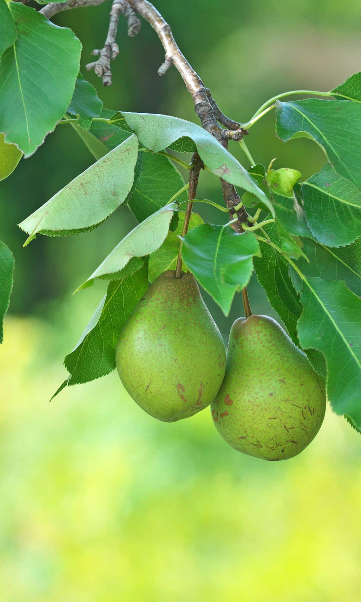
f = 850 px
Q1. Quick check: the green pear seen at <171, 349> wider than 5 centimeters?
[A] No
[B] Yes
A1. [B]

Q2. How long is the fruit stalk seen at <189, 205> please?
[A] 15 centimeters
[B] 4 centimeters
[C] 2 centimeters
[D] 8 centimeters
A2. [D]

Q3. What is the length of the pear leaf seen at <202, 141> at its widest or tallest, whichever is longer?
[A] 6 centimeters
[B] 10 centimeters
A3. [B]

